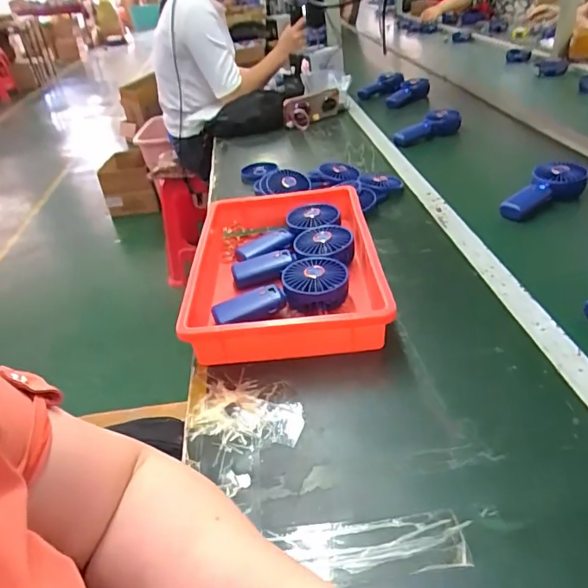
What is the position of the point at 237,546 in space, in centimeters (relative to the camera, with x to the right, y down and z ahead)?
(-3.3, 14.6, 28.1)

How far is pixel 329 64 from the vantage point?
1607 millimetres

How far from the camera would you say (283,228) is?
795 mm

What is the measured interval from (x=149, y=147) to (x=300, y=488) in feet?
8.531

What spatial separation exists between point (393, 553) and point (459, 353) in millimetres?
245

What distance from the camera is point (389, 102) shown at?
161.7 cm

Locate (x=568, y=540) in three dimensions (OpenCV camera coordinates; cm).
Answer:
(20.8, 18.7, 36.5)

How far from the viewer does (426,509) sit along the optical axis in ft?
1.312

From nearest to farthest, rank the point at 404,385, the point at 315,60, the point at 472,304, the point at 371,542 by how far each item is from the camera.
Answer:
1. the point at 371,542
2. the point at 404,385
3. the point at 472,304
4. the point at 315,60

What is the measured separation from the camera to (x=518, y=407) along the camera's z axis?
0.481 metres

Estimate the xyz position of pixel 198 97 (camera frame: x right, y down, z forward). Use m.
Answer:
(-0.346, -0.712, 1.748)

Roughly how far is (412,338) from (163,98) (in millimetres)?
1587

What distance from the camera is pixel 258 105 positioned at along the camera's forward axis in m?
1.280

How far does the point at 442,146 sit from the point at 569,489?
1.040 m

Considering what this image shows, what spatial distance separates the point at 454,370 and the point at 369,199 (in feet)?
1.522

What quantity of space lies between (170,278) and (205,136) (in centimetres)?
87.8

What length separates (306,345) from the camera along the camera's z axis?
0.556 meters

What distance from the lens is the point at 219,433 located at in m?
0.488

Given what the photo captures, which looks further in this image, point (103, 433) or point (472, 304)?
point (472, 304)

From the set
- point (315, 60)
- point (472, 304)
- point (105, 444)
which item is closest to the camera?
point (105, 444)

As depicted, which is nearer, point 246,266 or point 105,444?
point 105,444

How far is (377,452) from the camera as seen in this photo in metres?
0.454

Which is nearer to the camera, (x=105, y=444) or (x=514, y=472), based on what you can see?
(x=105, y=444)
